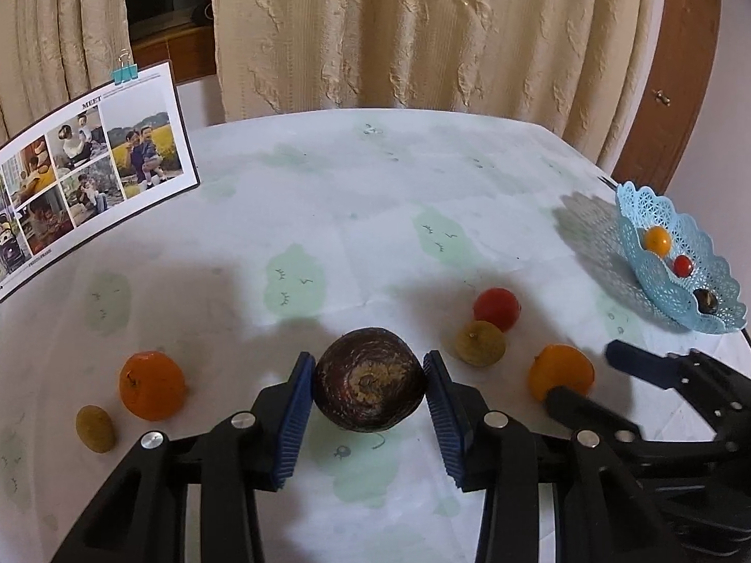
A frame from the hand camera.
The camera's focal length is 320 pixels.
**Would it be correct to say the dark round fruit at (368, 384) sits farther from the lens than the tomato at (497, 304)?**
No.

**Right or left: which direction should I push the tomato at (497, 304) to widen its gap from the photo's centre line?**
Right.

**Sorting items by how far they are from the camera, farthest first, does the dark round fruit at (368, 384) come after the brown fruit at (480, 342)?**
Yes.

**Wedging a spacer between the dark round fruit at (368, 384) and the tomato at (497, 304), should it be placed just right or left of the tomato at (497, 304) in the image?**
Left.

